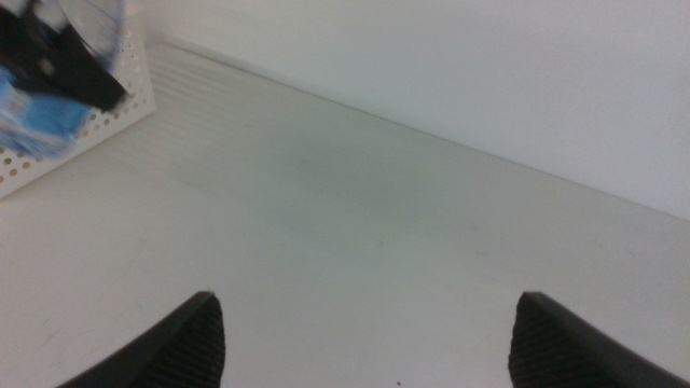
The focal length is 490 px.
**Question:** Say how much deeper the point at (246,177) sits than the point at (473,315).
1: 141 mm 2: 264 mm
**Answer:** 1

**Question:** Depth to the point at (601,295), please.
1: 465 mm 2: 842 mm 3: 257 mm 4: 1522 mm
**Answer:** 1

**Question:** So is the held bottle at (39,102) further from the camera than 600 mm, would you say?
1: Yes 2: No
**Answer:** 2

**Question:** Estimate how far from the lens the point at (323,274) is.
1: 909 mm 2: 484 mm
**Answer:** 2

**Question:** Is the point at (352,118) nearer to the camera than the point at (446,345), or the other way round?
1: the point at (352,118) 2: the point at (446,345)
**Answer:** 2

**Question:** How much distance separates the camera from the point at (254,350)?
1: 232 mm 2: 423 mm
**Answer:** 2

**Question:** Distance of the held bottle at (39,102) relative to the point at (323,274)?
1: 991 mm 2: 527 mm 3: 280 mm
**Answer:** 3

